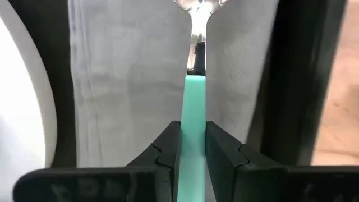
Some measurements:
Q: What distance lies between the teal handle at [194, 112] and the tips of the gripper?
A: 18 millimeters
